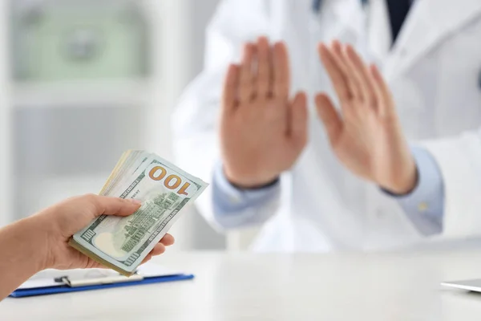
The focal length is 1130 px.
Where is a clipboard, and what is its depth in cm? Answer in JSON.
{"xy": [93, 280], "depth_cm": 137.1}
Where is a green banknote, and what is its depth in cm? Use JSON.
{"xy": [145, 221], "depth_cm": 124.8}
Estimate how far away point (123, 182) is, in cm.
127.1
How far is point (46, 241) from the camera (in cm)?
120.7
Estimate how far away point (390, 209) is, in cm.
192.1
